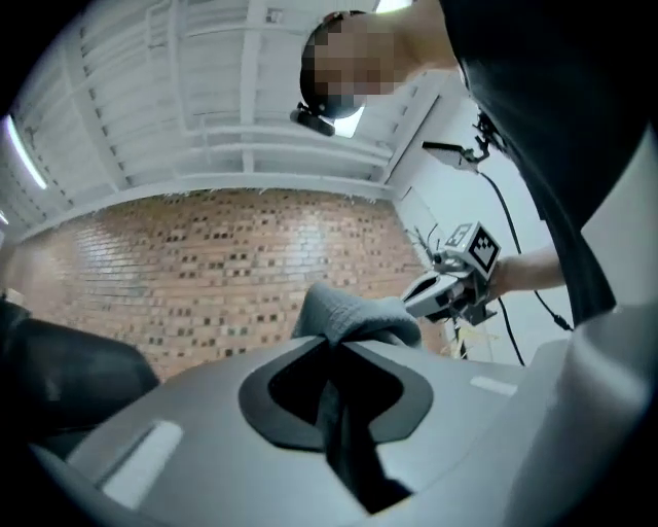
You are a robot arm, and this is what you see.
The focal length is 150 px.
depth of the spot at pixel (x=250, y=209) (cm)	119.9
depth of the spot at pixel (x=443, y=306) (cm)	19.4
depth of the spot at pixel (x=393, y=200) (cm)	181.6
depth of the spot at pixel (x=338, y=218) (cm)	142.4
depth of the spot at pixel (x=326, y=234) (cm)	129.2
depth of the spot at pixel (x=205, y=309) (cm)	76.9
